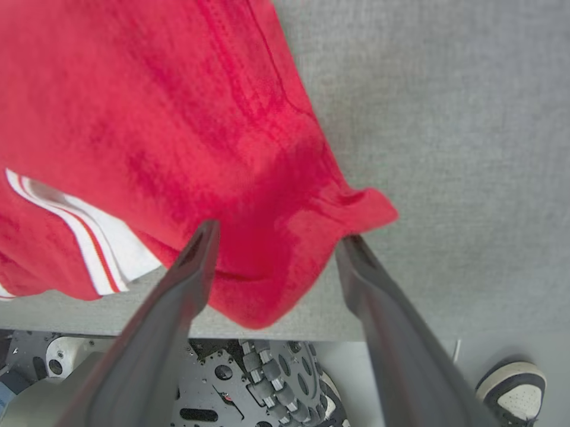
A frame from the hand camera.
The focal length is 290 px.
Q: Based on this photo, what's the distance between the garment at (274, 260) and the spot at pixel (414, 360)?
A: 8.1 centimetres.
Q: distance from camera to the garment at (274, 260)?
A: 13.6 centimetres.
Q: Measure how far the spot at pixel (50, 106) and the spot at pixel (426, 81) are from each other.
A: 16.1 centimetres.
Q: the depth at the spot at pixel (426, 81)?
A: 12.5 centimetres.
